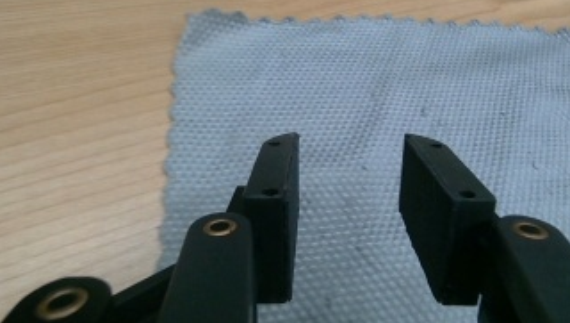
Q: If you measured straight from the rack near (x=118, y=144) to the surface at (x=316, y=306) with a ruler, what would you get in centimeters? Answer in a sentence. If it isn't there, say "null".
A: null
